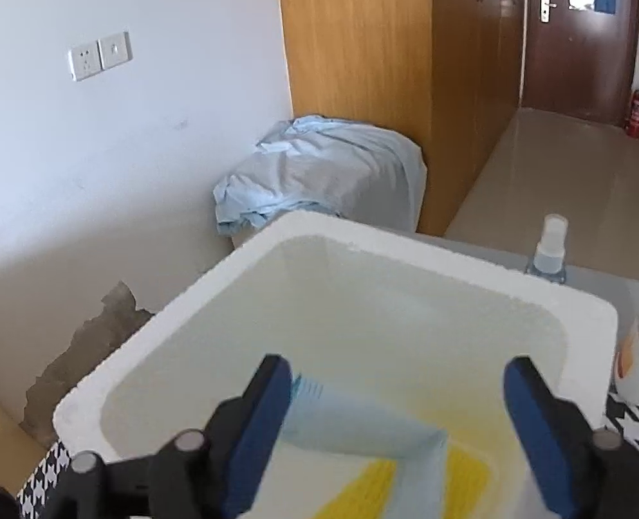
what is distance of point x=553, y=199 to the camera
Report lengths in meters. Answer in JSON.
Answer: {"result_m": 1.83}
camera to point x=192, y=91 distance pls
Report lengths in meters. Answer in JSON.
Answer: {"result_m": 1.10}
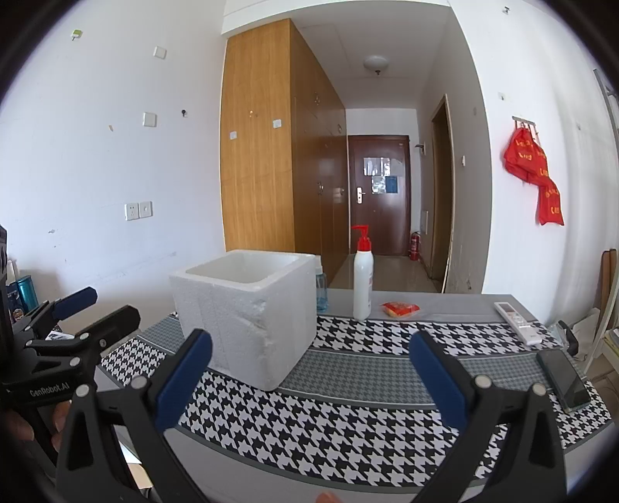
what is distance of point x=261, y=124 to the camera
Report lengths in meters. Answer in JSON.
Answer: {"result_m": 1.43}
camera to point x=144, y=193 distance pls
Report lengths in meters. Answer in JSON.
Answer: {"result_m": 1.02}
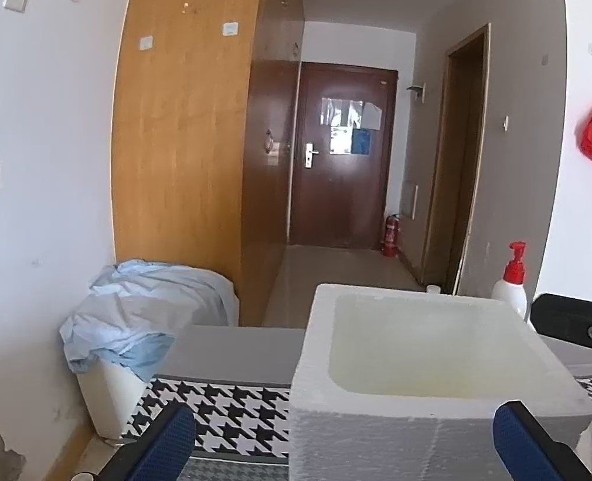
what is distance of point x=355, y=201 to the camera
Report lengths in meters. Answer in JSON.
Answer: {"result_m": 3.89}
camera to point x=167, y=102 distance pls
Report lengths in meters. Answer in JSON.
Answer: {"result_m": 1.32}
